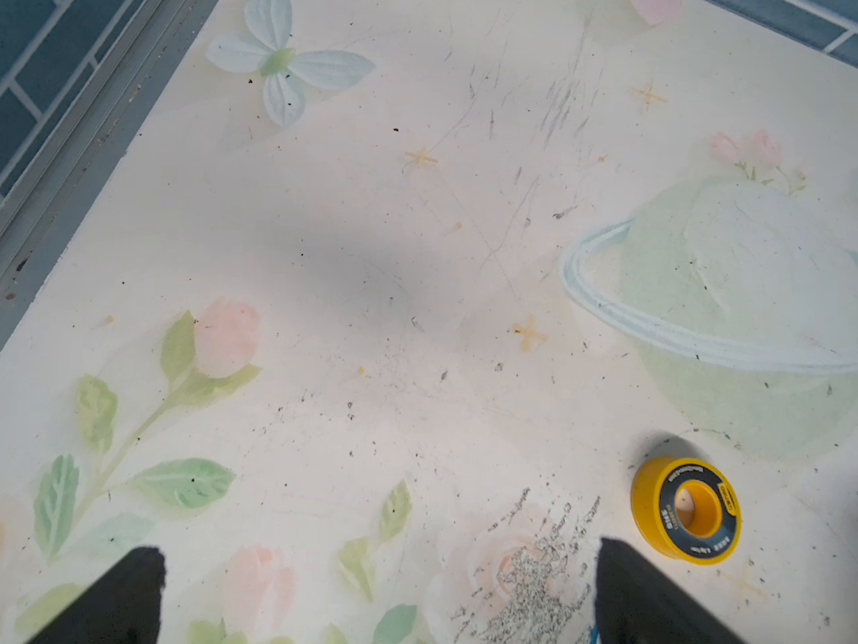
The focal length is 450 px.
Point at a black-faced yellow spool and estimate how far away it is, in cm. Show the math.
Position in the image: (685, 507)
Opposite edges: (632, 510), (739, 510)
Size in pixels = 739 - 632 = 107 px
Actual size ≈ 5.9 cm
Distance from the camera = focal length × actual size / size in pixels = 450 × 5.9 / 107 = 24.8 cm
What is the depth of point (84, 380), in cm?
26.0
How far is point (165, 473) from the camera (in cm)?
25.1
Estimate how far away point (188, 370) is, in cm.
26.7
